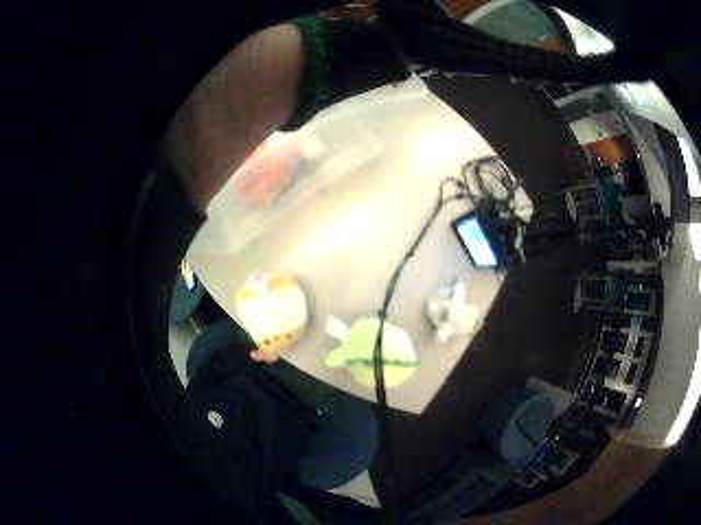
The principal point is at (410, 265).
greater camera distance (the spot at [303, 353], the spot at [441, 165]): spot at [441, 165]
Distance (the spot at [441, 165], the spot at [353, 193]) (inches): 9.7
the spot at [353, 193] depth value (inches): 13.9
the spot at [355, 195] → the spot at [336, 261] length (inches): 5.7
depth reading for the spot at [334, 263] (inches): 13.3
z offset the spot at [472, 182] from the spot at [336, 261] (inches): 4.7
